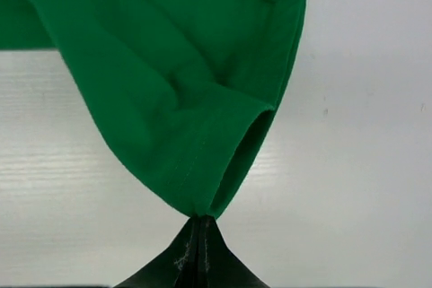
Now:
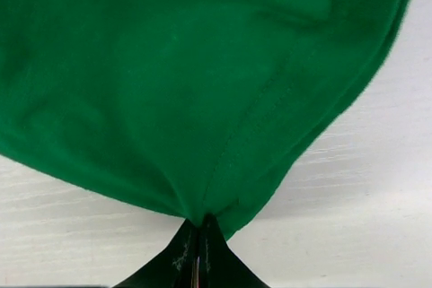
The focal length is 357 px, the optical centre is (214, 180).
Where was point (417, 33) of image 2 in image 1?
[279, 124]
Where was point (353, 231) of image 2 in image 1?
[255, 223]
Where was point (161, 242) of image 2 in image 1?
[151, 220]
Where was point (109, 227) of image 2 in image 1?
[124, 207]
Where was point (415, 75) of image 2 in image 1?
[280, 142]
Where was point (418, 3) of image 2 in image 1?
[279, 112]
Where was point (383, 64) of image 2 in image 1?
[266, 135]
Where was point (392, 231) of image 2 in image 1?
[275, 224]
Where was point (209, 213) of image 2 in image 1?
moved
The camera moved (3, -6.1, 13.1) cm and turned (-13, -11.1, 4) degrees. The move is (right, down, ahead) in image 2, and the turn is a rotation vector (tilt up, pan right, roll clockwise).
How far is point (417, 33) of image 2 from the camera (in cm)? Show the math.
Same point in image 1: (279, 124)
Lens distortion: small
With the camera's turn undone = (279, 124) rotated by (13, 11.1, -4) degrees = (354, 22)
Shift in x = 354 - 417 = -63 px
Pixels from centre = 354 - 214 = 140 px
Depth = (focal length × move right - pixels from centre × move ahead) / shift = (357 × 3 - 140 × 13.1) / (-63) = (1071 - 1834) / (-63) = -763 / (-63) = 12.1 cm
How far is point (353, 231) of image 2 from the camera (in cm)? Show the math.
Same point in image 1: (255, 223)
Lens distortion: small
With the camera's turn undone = (255, 223) rotated by (13, 11.1, -4) degrees = (328, 136)
Shift in y = 136 - 231 = -95 px
Pixels from centre = 136 - 180 = -44 px
Depth = (focal length × move down - pixels from centre × move ahead) / shift = (357 × (-6.1) - (-44) × 13.1) / (-95) = (-2177.7 - (-576.4)) / (-95) = -1601.3 / (-95) = 16.9 cm
